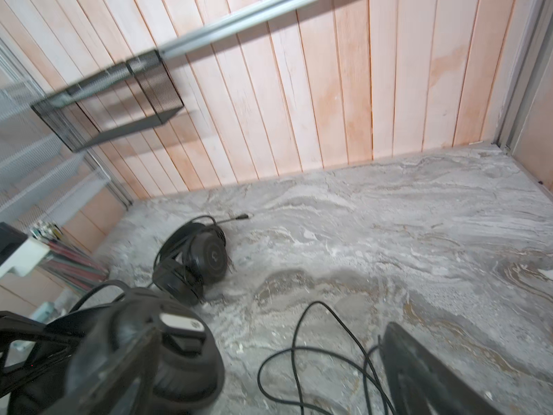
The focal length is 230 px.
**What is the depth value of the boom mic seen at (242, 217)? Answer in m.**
0.602 m

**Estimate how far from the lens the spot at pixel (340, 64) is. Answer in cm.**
53.2 cm

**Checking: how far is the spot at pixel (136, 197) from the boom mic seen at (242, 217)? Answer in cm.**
57.2 cm

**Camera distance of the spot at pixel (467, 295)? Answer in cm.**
34.9 cm

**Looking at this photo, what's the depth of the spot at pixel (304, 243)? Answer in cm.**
50.0 cm

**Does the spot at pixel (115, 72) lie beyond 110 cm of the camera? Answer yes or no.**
No

